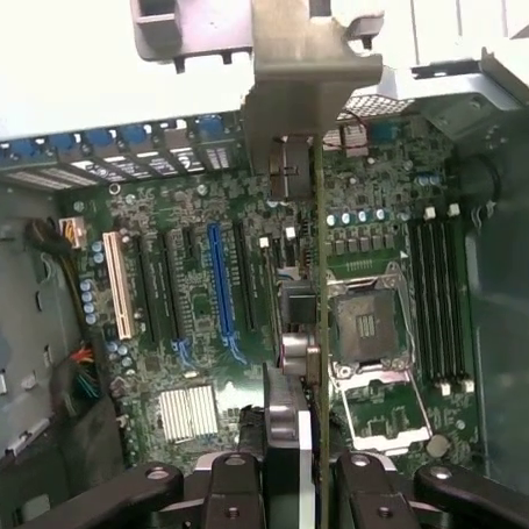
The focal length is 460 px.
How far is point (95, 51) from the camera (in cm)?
37.7
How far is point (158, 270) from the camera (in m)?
0.378
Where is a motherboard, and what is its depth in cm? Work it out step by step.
Pixel: (188, 261)
Edge pixels: (98, 335), (465, 286)
Size in pixels = sqrt((465 - 98)**2 + (335 - 286)**2) = 370 px
Physical size ~ 31.2 cm
Depth = focal length * physical size / size in pixels = 460 * 31.2 / 370 = 38.8 cm
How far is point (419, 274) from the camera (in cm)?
38.6
